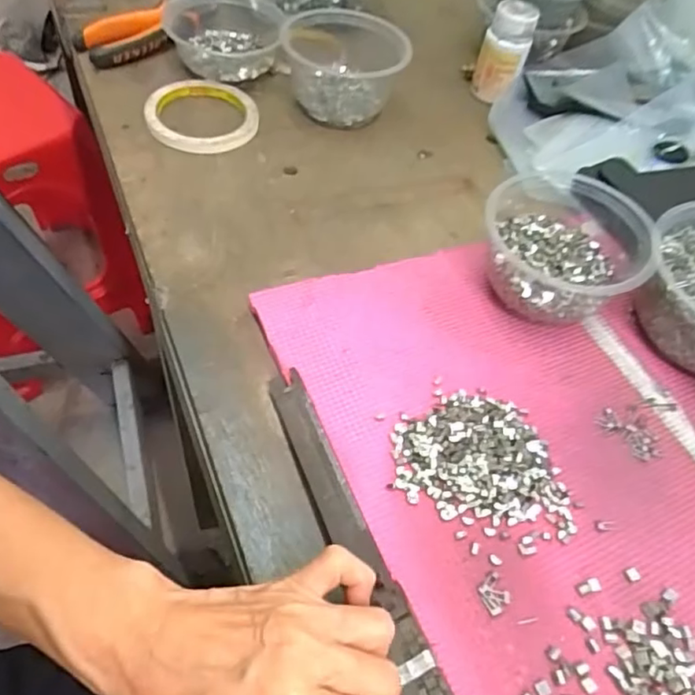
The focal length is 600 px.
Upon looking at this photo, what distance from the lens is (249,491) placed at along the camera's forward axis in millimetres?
347

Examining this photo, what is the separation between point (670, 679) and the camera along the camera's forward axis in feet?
0.977

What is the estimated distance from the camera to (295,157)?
1.708ft

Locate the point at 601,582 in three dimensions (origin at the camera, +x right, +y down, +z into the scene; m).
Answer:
(0.138, 0.128, 0.326)

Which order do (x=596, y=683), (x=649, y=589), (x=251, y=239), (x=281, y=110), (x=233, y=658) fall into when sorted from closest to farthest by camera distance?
1. (x=233, y=658)
2. (x=596, y=683)
3. (x=649, y=589)
4. (x=251, y=239)
5. (x=281, y=110)

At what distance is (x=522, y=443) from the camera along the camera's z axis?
36.6 cm

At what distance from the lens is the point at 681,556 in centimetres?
34.2

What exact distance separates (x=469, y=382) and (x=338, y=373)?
86 millimetres

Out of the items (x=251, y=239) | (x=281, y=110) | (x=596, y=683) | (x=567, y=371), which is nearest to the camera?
(x=596, y=683)

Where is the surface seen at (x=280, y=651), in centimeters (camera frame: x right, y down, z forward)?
(-2.7, 12.3, 23.9)

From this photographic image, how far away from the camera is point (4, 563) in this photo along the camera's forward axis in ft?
0.864

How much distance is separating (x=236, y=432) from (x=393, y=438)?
0.097 meters

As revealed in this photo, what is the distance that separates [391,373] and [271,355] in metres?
0.080

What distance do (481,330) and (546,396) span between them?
6.4 cm

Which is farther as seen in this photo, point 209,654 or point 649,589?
point 649,589

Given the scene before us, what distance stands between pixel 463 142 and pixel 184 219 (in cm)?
27.9

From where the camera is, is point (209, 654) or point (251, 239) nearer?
point (209, 654)

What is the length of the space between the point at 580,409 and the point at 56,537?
1.037 ft

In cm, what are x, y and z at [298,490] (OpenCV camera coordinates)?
(-2.8, 8.4, 34.8)

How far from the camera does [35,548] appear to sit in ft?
0.891

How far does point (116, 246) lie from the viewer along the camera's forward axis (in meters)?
1.028

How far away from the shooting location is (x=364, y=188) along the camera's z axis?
511mm

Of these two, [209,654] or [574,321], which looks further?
[574,321]
